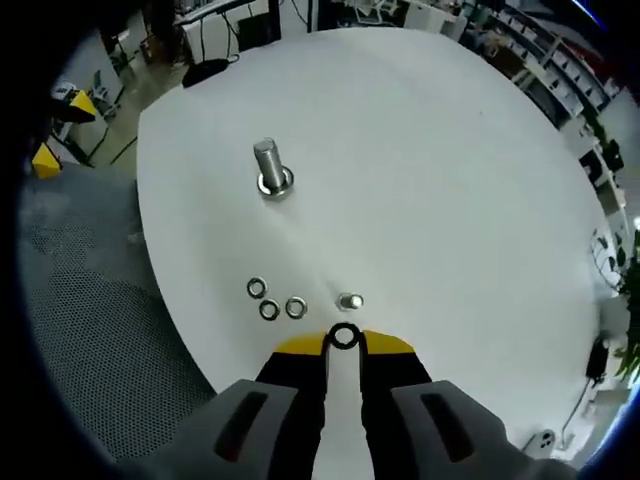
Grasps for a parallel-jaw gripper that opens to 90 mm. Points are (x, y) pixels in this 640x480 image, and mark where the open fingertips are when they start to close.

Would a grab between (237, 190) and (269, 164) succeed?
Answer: No

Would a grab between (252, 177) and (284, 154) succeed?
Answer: Yes

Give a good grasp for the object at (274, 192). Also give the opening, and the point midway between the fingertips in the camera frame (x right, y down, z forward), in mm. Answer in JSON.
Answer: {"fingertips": [[250, 177], [292, 162]], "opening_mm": 40, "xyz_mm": [-57, -62, 174]}

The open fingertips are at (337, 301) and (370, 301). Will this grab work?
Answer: Yes

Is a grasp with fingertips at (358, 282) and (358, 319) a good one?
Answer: Yes

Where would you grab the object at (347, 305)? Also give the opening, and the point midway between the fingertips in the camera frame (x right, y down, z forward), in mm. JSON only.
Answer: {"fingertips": [[352, 315], [353, 285]], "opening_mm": 26, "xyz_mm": [14, 53, 177]}

